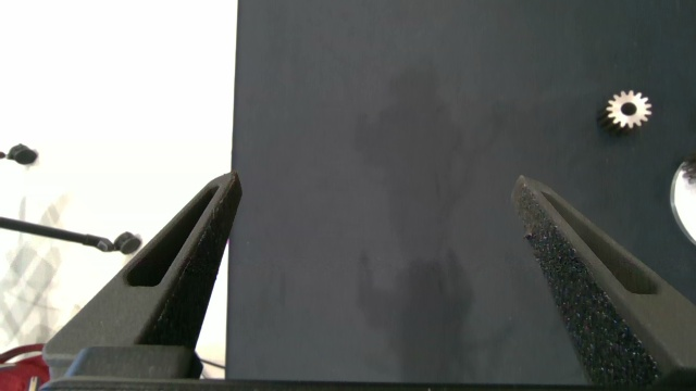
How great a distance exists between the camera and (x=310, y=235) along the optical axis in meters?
0.462

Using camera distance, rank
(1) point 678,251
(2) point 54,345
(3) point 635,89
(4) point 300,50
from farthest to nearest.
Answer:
1. (4) point 300,50
2. (3) point 635,89
3. (1) point 678,251
4. (2) point 54,345

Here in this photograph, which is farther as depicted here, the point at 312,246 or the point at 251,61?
the point at 251,61

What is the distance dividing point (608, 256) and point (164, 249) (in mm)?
113

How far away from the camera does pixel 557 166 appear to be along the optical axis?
1.345ft

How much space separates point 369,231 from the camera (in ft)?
1.467

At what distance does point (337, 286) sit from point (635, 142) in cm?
38.4

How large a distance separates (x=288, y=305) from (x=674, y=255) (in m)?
0.440

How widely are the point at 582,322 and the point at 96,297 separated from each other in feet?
0.367

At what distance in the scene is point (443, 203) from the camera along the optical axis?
433 mm

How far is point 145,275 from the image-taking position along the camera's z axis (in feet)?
0.264

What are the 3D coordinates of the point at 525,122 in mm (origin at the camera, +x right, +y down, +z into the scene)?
(215, -88, 424)

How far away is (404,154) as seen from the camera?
0.451 m

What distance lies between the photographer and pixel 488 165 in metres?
0.427

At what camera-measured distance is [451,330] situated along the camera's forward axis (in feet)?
1.349

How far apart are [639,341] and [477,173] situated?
37.8 cm

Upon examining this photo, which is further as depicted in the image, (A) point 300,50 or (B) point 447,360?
(A) point 300,50

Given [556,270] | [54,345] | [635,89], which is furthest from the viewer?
[635,89]

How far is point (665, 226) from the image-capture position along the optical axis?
0.378 metres

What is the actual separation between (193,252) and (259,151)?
0.425 metres

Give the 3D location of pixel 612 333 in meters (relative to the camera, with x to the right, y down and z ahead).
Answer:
(0.058, 0.030, 0.076)

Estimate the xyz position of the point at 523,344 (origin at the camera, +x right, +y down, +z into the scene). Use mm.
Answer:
(197, 168, 393)

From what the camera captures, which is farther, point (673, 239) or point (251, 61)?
point (251, 61)
